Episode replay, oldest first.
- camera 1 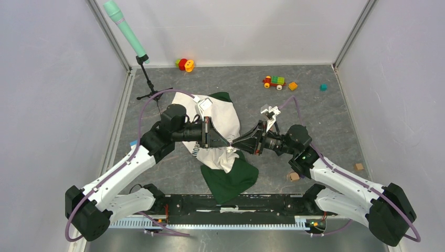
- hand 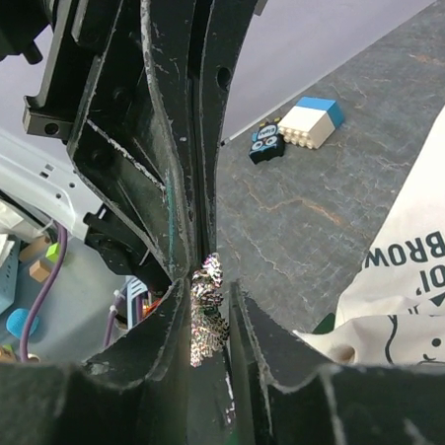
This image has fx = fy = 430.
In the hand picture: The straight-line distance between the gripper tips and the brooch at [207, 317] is 1.1 cm.
